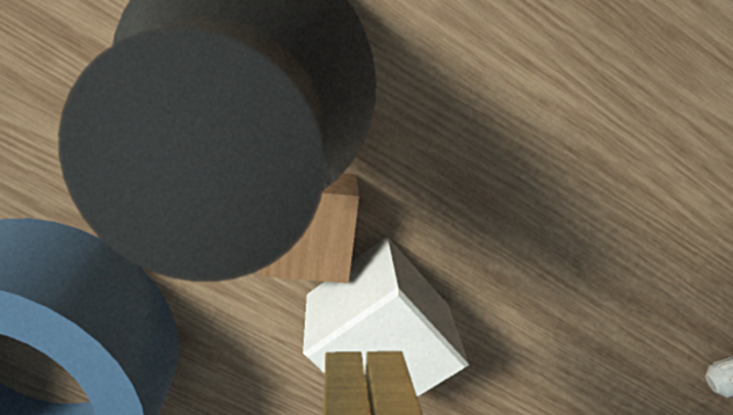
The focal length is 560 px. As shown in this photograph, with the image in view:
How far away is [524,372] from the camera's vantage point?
24.9 cm

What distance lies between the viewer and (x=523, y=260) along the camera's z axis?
0.226m

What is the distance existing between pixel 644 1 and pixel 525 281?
0.106 m

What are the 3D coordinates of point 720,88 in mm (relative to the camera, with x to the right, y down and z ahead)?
(120, -40, 204)

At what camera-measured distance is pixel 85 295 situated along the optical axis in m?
0.183

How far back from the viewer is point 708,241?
0.228 meters

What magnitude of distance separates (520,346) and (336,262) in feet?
0.317

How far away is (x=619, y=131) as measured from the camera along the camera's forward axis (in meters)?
0.208

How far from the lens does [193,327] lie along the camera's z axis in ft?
0.755

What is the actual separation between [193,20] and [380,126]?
0.458 ft

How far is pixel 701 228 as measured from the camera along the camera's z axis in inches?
8.88

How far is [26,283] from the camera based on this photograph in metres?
0.171

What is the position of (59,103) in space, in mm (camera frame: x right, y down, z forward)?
(-108, -37, 191)
